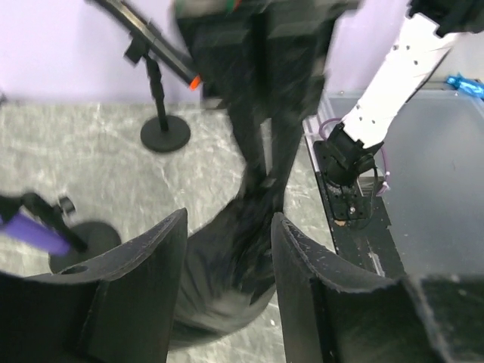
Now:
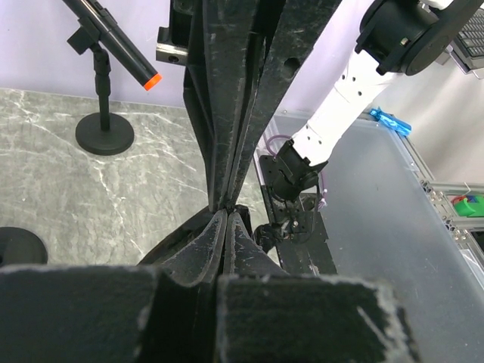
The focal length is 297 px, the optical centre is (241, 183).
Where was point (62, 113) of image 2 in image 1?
[129, 120]
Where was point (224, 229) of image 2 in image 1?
on the gripper
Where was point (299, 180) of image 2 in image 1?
[353, 164]
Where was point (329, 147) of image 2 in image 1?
[384, 127]
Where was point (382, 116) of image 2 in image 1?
[462, 83]
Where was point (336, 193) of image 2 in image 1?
[402, 176]
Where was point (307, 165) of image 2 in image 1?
[361, 147]
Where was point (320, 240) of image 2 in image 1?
[381, 226]
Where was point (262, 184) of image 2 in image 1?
[317, 171]
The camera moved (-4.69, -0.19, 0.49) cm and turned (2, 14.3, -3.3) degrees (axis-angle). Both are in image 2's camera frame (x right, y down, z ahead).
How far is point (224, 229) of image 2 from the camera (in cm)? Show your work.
Same point in image 1: it moves with the camera, so can't triangulate
Depth by eye ≈ 11.6 cm
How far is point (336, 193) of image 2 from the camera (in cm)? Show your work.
Same point in image 1: (402, 176)
Lens distortion: small
With the camera's turn undone = (402, 176) rotated by (-2, -14.3, 3.3) degrees = (316, 193)
Disparity in x = 316 - 336 = -20 px
Pixels from centre = 316 - 241 = 75 px
Depth = (focal length * move right - pixels from centre * move ahead) / disparity = (297 * (-4.69) - 75 * 0.49) / (-20) = (-1392.93 - 36.75) / (-20) = -1429.68 / (-20) = 71.5 cm
